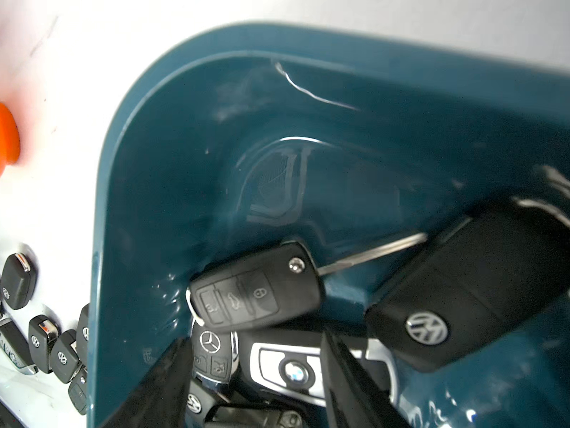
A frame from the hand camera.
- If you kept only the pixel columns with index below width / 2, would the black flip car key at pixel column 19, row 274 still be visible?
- yes
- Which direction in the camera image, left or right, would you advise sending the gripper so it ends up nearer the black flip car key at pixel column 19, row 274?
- left
